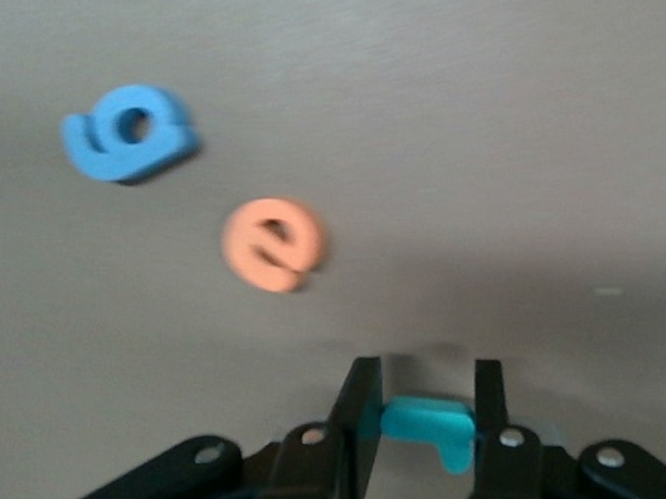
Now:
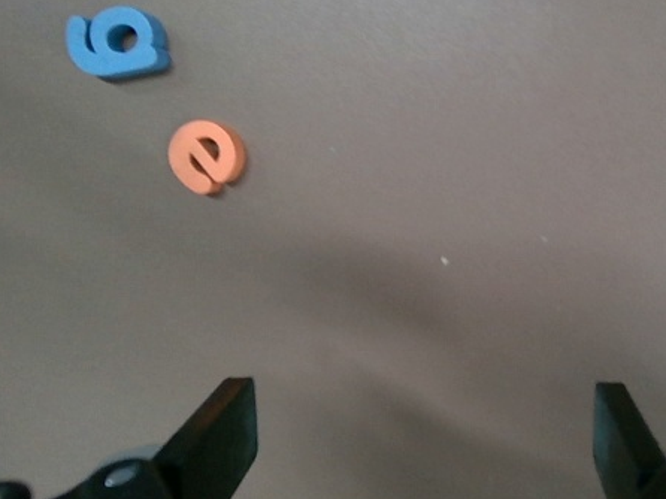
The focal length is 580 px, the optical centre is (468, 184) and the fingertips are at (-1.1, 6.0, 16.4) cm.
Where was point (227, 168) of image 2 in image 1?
[305, 250]
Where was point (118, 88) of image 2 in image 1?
[143, 189]
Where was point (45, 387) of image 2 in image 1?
out of view
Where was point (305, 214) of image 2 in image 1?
[416, 281]
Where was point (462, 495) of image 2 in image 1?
out of view
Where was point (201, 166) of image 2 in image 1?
[271, 256]
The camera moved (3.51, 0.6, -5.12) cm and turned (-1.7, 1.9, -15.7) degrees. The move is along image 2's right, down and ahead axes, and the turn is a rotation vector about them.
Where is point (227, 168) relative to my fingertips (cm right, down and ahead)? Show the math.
In image 1: (305, 250)
Lens distortion: small
With the camera's turn undone = (305, 250) rotated by (1.7, -1.9, 15.7) degrees = (275, 184)
Shift in x = 275 − 227 = 48 px
Pixels from centre = 275 − 468 = -193 px
Depth = (focal length × move right − pixels from centre × move ahead) / shift = (580 × 3.51 − (-193) × (-5.12)) / 48 = (2035.8 − 988.16) / 48 = 1047.64 / 48 = 21.8 cm
Right of the camera = (x − centre x) × depth / focal length = (227 − 468) × 21.8 / 580 = -9.1 cm
Down from the camera = (y − centre y) × depth / focal length = (168 − 184) × 21.8 / 580 = -0.6 cm
From the fingertips = (right, down, depth) − fingertips = (-9.1, -0.6, 21.8) − (-1.1, 6.0, 16.4) = (-8.0, -6.6, 5.4) cm
Would the fingertips close on that exact spot? no
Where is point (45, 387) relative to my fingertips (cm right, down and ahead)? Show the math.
In image 1: out of view, so can't triangulate
Estimated depth ≈ 23.0 cm
Right of the camera ≈ -17.0 cm
Down from the camera ≈ 8.2 cm
From the fingertips = (right, down, depth) − fingertips = (-17.0, 8.2, 23.0) − (-1.1, 6.0, 16.4) = (-15.9, 2.2, 6.6) cm
Would the fingertips close on that exact spot? no
